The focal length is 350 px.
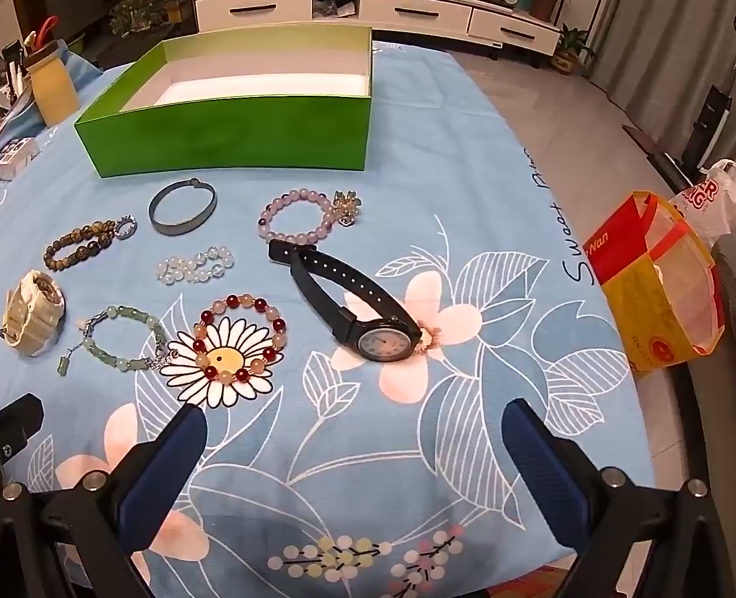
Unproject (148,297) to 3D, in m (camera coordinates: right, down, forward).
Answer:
(-0.152, -0.002, 0.211)

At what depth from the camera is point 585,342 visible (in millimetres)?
223

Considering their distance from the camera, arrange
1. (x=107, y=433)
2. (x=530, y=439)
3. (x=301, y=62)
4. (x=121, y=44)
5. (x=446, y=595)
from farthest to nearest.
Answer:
(x=121, y=44), (x=301, y=62), (x=107, y=433), (x=446, y=595), (x=530, y=439)

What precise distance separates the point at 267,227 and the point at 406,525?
212 millimetres

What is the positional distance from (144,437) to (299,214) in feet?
0.620

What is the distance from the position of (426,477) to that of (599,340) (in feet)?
0.549

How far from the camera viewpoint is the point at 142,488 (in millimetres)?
61

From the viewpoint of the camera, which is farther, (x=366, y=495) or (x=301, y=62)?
(x=301, y=62)

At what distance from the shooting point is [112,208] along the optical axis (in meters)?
0.249

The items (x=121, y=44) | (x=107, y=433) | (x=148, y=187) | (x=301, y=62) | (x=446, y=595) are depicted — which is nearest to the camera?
(x=446, y=595)

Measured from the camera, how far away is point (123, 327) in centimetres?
19.7

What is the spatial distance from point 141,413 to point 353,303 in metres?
0.150

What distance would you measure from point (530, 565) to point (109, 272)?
1.143 feet

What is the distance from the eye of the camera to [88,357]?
0.182 meters

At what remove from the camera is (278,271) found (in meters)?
0.231

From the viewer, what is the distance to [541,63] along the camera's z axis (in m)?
1.743

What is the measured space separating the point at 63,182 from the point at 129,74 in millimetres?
143

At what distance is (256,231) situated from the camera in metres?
0.247

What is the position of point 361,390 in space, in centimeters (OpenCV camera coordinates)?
(-0.4, 5.1, 19.5)

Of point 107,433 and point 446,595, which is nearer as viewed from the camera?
point 446,595

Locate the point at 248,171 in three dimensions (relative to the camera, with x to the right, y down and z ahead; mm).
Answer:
(-103, -112, 281)

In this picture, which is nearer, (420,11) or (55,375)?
(55,375)

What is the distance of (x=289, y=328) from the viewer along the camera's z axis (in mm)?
210
